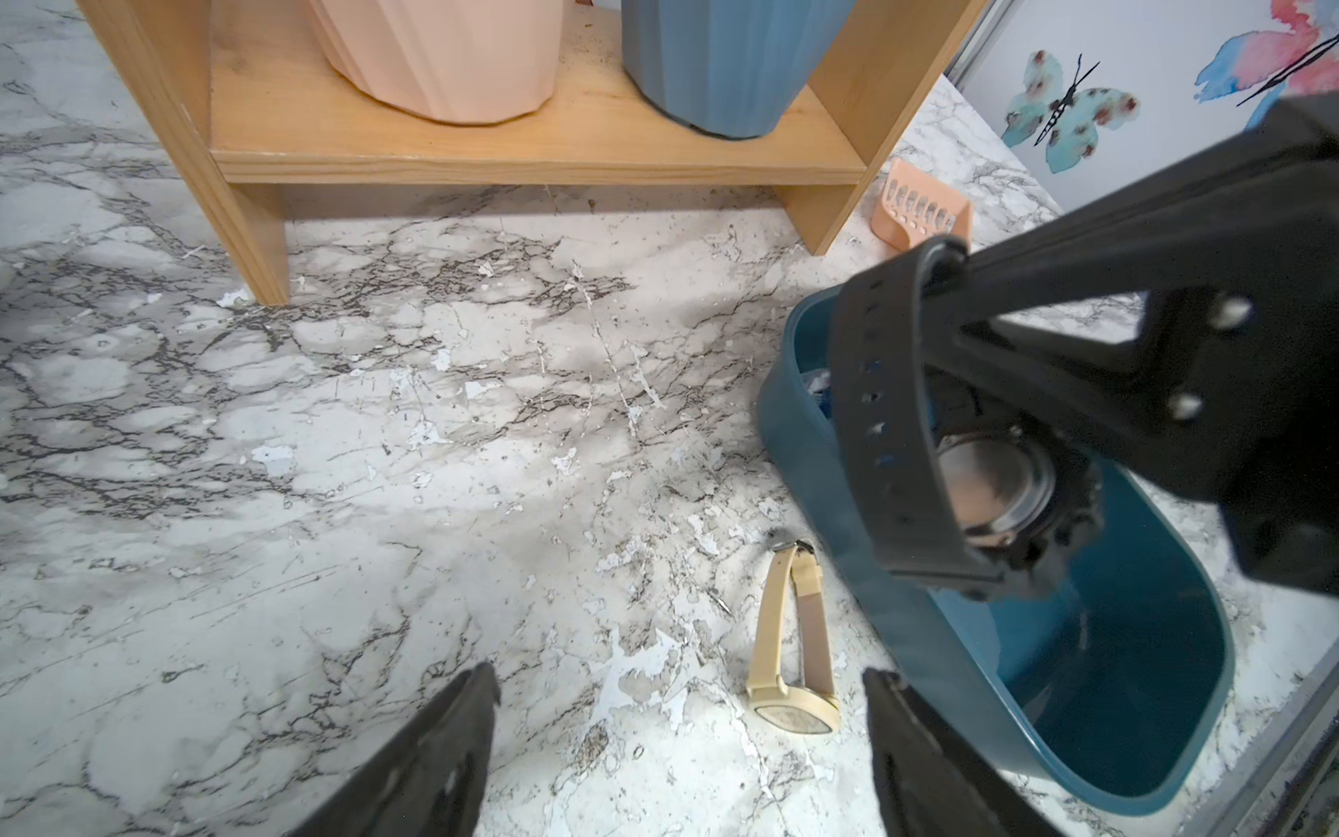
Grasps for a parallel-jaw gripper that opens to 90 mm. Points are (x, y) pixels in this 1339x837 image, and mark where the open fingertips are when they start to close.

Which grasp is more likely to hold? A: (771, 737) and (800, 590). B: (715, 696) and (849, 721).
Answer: B

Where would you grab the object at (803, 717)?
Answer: [[725, 639], [847, 676]]

